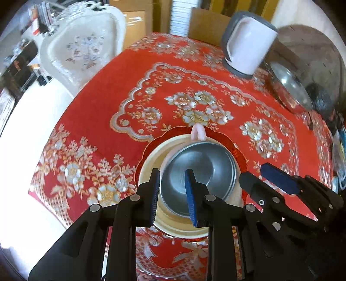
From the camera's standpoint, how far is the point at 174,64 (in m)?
0.386

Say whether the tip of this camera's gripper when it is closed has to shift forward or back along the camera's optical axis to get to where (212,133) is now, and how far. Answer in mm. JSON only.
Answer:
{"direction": "forward", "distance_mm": 112}

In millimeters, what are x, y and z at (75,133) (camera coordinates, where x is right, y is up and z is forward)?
(-234, 21, 265)

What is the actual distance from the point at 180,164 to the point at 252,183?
0.100m

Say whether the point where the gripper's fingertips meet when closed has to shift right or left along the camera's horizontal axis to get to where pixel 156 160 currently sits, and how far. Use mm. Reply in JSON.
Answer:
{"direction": "left", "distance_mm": 20}

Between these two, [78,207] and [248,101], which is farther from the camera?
[248,101]

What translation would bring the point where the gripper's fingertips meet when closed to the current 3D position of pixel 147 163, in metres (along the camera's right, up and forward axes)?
(-0.031, 0.007, 0.039)

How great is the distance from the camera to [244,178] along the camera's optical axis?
111 millimetres

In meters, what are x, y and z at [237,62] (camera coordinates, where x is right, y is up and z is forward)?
(0.231, 0.276, 0.360)

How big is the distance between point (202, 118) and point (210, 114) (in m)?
0.024

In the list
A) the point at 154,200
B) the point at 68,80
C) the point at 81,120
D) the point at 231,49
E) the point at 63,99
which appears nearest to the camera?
the point at 154,200

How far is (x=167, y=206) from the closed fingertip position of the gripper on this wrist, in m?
0.045

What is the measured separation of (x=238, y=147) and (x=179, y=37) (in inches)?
22.33

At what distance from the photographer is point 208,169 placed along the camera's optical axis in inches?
7.43

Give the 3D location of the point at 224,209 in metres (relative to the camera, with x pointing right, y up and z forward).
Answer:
(0.031, -0.039, 0.066)

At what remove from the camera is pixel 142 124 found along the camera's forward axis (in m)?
0.286

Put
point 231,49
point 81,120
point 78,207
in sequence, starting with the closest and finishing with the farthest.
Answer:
point 78,207
point 81,120
point 231,49

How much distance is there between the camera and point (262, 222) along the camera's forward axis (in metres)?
0.050

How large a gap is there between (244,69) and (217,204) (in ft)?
1.580

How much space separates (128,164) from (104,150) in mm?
62

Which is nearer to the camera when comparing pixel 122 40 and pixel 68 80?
pixel 68 80

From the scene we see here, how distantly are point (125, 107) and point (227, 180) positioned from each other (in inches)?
10.59

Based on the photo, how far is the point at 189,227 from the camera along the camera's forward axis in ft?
0.488

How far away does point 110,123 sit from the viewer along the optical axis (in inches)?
11.13

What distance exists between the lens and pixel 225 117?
1.032ft

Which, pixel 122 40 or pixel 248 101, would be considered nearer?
pixel 248 101

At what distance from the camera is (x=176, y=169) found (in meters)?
0.179
